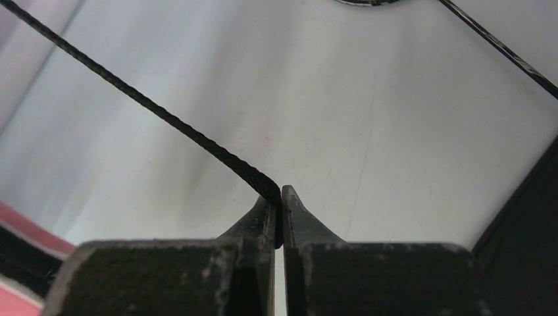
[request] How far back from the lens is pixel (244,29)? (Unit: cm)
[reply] Measured from the camera, pixel (244,29) is 42.4 cm away.
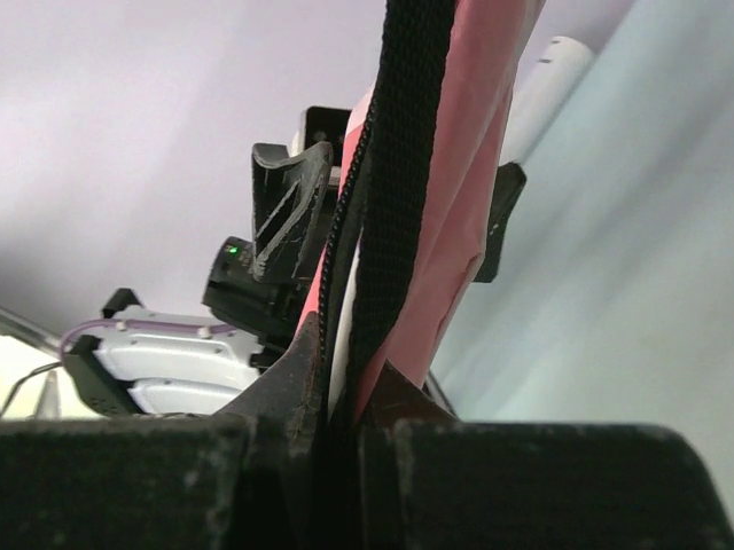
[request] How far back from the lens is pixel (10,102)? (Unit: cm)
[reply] Measured from the camera, pixel (10,102) is 61.3 cm away.
